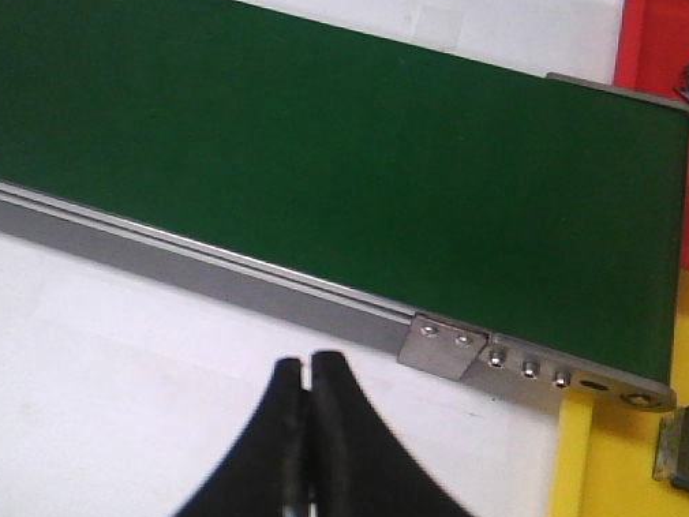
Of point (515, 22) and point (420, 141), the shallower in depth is point (420, 141).
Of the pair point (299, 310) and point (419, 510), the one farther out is point (299, 310).
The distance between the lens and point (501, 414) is 0.356 meters.
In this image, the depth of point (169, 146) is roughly 0.332 meters.
